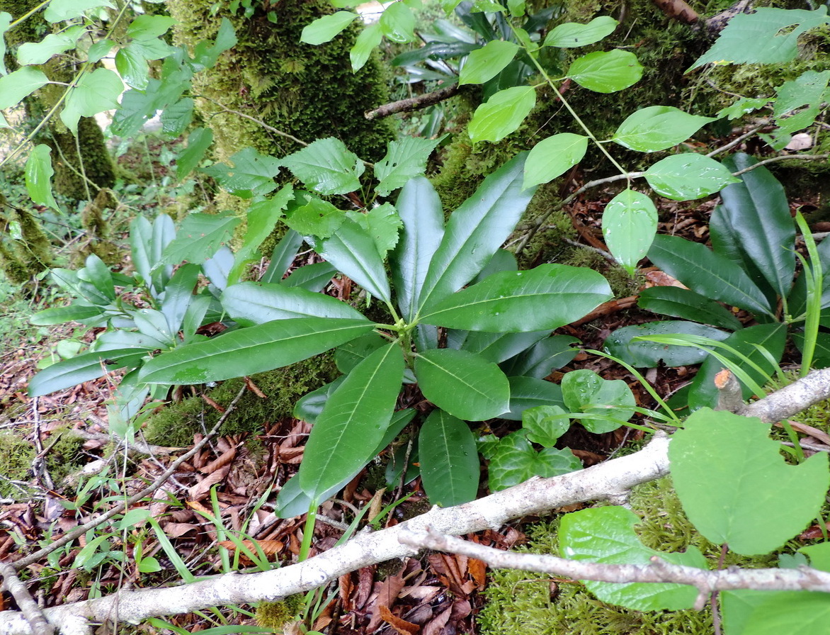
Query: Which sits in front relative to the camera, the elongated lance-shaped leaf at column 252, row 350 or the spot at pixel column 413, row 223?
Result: the elongated lance-shaped leaf at column 252, row 350
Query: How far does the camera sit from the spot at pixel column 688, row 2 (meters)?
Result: ~0.492 m
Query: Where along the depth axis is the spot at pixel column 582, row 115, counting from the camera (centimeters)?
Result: ~51.7 cm
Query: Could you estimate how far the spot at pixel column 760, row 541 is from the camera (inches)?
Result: ~8.7 in
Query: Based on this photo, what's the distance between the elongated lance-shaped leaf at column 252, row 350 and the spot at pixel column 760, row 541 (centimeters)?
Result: ~31.3 cm
